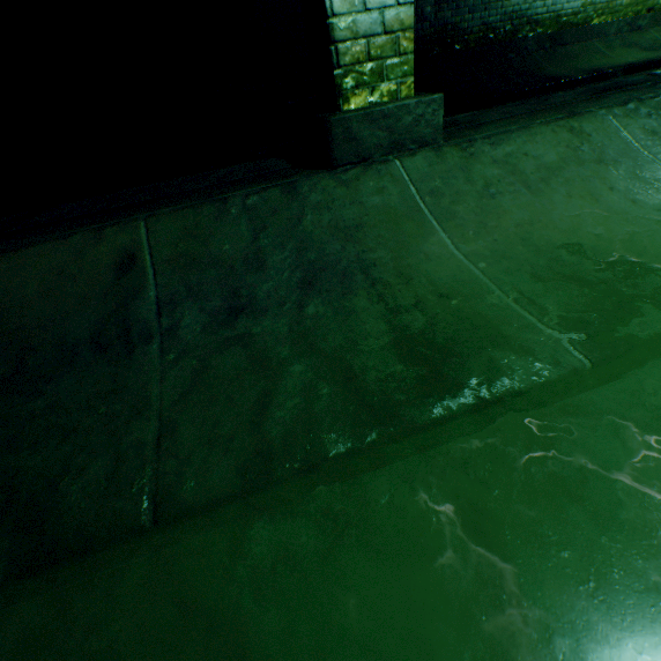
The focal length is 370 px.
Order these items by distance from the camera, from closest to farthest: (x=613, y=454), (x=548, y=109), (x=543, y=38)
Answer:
1. (x=613, y=454)
2. (x=548, y=109)
3. (x=543, y=38)

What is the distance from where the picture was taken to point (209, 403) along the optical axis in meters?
1.15

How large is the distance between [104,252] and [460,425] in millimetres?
1578

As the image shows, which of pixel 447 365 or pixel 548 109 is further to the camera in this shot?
pixel 548 109

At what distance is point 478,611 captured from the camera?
29.4 inches

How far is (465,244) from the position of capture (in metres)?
1.61

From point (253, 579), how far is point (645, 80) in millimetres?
3818

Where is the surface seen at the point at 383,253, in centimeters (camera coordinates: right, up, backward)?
(23, 33, -159)

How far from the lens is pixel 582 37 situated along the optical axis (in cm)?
682

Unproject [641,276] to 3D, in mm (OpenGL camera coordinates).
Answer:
(1130, 195, -1341)

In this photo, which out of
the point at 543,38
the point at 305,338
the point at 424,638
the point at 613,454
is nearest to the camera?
the point at 424,638

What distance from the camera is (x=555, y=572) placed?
30.7 inches

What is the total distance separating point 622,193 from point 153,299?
218 cm

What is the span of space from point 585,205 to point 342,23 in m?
1.38

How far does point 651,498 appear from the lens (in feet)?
2.85

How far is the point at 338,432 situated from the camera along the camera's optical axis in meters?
1.00

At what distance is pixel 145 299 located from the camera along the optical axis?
1.49m

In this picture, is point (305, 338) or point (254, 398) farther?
point (305, 338)

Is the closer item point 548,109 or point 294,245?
point 294,245

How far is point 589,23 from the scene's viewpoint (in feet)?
22.4

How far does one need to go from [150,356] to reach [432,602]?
44.4 inches

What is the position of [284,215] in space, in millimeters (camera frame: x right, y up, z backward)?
(-211, 529, -1707)

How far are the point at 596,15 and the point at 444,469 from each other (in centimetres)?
958
